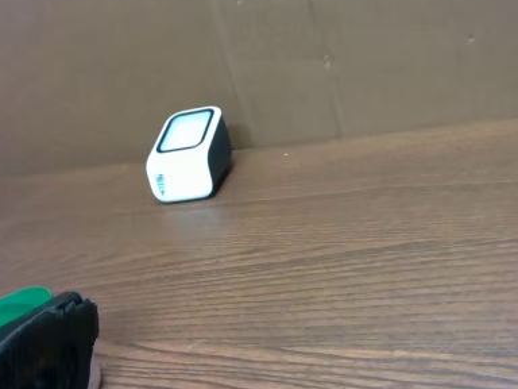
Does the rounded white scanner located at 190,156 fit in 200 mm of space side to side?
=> yes
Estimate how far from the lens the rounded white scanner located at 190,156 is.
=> 56.5 cm
